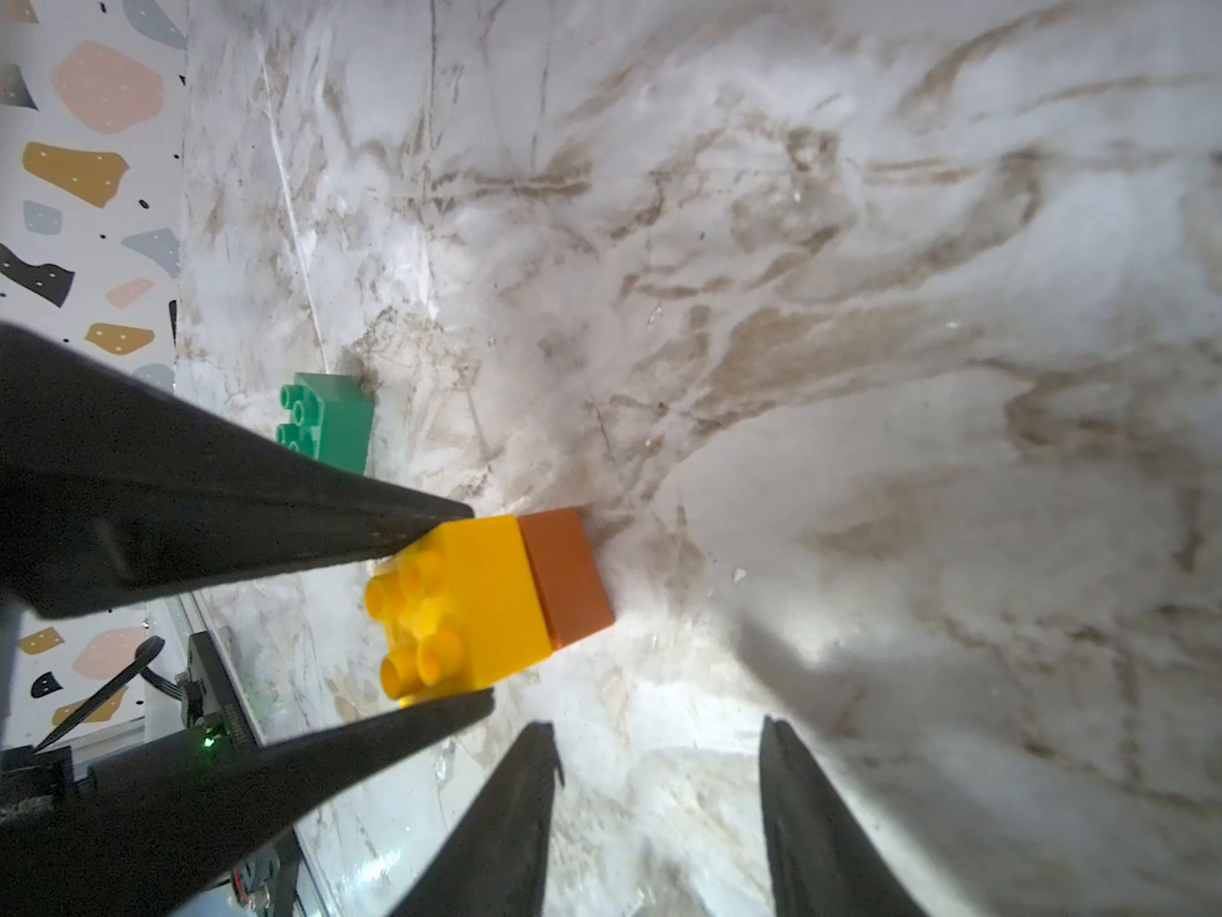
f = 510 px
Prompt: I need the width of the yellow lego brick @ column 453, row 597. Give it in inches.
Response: 1.3 inches or so.

